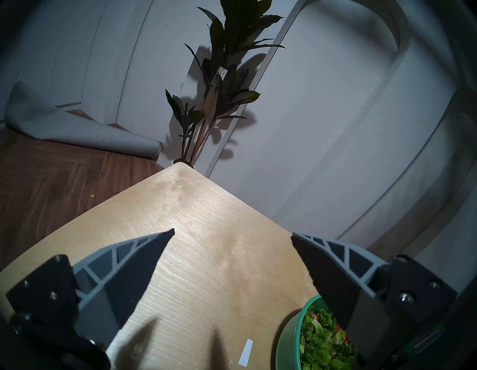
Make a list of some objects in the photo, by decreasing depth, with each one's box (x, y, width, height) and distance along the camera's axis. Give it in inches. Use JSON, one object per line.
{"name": "green potted plant", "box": [166, 0, 117, 165], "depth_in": 48.1}
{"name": "green potted plant", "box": [165, 89, 40, 78], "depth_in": 47.3}
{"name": "white paper piece", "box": [212, 66, 16, 20], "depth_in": 44.5}
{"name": "green potted plant", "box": [276, 295, 79, 75], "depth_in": 9.8}
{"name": "white paper piece", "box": [238, 339, 15, 28], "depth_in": 9.1}
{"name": "green bowl", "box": [275, 295, 53, 75], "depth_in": 8.2}

